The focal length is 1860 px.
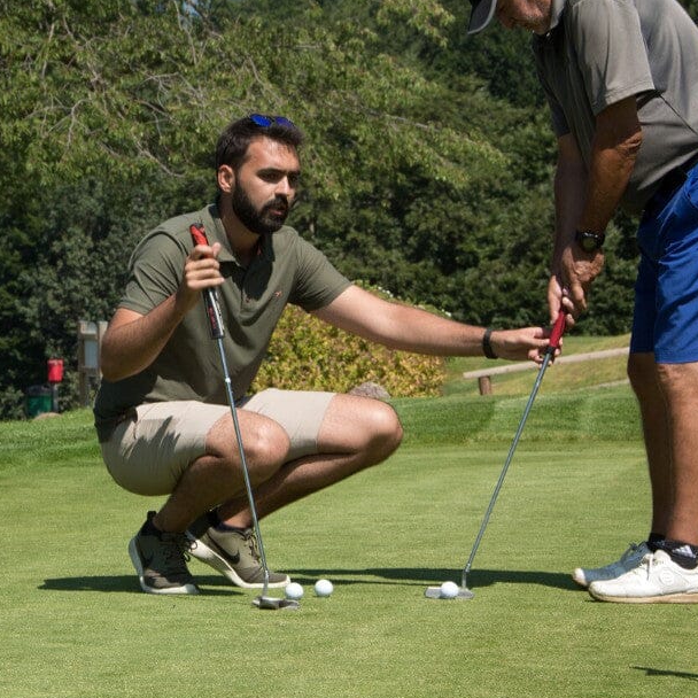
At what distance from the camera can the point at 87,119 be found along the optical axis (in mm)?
23200

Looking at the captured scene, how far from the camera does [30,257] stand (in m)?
71.5

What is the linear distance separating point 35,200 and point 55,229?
122 feet

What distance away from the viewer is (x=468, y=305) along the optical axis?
6321cm

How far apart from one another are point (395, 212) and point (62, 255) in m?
12.6

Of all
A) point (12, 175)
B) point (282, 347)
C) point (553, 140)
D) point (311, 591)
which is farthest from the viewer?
point (553, 140)

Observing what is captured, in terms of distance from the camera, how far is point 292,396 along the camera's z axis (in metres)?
6.27

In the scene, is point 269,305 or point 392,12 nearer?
point 269,305

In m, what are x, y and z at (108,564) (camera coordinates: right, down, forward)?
(-0.86, 0.77, 6.69)

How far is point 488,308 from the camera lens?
62.3 metres

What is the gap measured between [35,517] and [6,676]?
449 cm

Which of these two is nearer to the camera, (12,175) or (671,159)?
(671,159)

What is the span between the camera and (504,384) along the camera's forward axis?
39561 millimetres

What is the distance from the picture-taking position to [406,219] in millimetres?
64690

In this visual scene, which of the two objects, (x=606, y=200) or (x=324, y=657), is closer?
(x=324, y=657)

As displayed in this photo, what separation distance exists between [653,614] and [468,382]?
105 feet

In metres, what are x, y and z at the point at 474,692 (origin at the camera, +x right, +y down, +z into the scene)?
(0.26, 0.72, 3.92)

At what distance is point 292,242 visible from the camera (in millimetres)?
6194

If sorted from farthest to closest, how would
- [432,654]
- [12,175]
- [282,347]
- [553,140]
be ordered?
[553,140] > [12,175] > [282,347] > [432,654]

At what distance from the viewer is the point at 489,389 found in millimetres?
20941

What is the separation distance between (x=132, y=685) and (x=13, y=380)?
2658 inches

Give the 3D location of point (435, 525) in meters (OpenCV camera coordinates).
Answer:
(0.36, 0.73, 7.71)

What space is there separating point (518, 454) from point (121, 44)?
13483 mm
